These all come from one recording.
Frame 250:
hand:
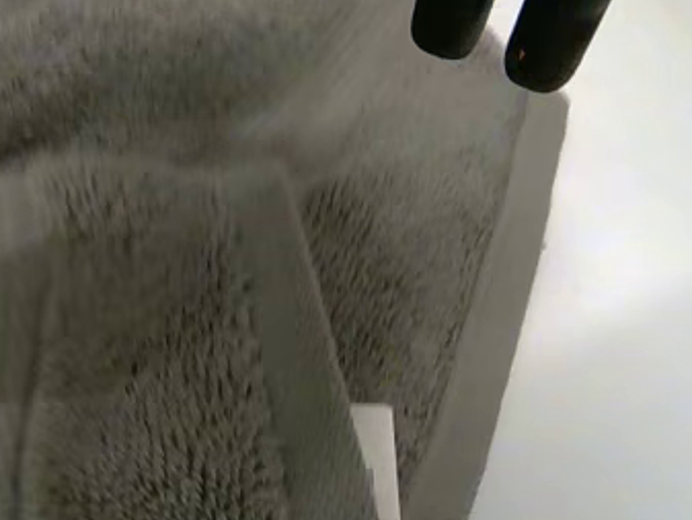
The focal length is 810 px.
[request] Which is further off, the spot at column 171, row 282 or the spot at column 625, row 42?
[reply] spot at column 625, row 42
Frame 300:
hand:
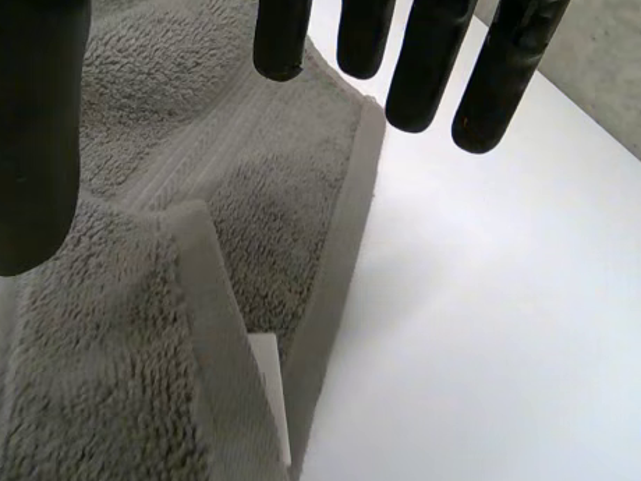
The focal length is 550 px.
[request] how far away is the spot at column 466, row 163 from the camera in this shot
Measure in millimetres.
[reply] 398
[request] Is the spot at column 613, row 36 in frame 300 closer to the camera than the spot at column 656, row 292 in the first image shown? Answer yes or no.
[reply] No.
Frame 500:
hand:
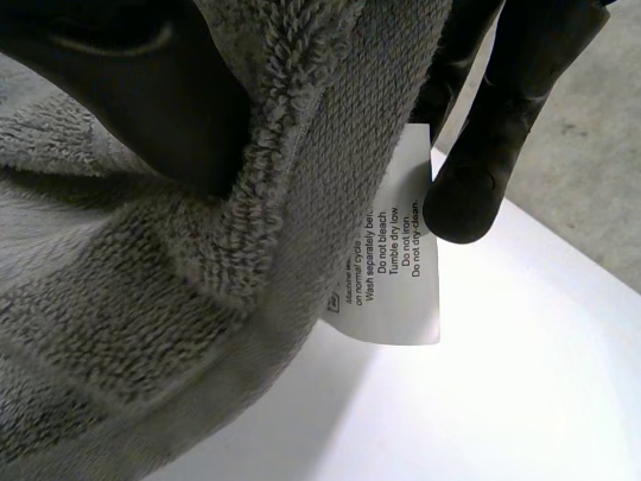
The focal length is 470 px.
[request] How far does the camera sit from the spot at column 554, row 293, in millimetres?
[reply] 421
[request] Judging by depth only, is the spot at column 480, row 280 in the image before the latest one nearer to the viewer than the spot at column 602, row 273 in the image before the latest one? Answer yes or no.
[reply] Yes.
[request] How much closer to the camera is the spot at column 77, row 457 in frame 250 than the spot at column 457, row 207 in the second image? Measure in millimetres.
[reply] 203
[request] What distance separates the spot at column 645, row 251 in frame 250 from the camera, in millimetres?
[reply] 329
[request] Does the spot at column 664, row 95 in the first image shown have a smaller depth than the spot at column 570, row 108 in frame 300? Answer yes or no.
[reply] Yes.
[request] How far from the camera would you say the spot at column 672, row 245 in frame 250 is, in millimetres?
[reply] 340
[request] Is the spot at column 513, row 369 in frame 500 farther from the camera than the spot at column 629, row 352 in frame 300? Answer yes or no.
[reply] No.
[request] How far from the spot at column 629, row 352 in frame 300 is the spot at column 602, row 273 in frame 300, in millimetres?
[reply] 66
